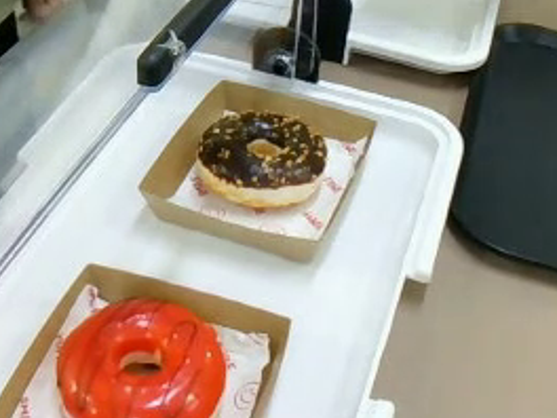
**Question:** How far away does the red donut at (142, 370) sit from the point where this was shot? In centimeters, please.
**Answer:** about 43.4 centimeters

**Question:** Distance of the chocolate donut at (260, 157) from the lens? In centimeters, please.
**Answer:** about 56.7 centimeters

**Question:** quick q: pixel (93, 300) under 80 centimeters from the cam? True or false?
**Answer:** true

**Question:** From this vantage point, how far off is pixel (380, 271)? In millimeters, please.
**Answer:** about 535 millimeters

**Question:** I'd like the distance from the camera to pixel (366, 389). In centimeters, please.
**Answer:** about 43.9 centimeters

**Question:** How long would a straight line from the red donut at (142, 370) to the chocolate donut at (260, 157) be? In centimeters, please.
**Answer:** about 19.9 centimeters

